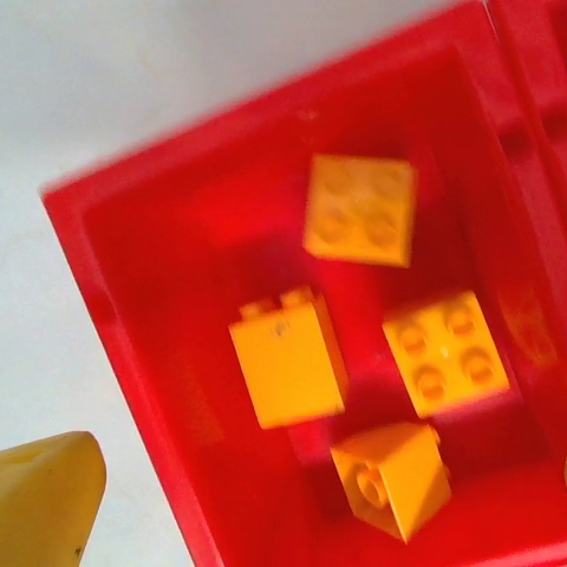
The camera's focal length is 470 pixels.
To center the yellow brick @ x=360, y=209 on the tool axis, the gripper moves 0.9 centimetres to the right and 2.8 centimetres up.
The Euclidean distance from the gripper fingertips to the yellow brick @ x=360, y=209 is 8.2 centimetres.
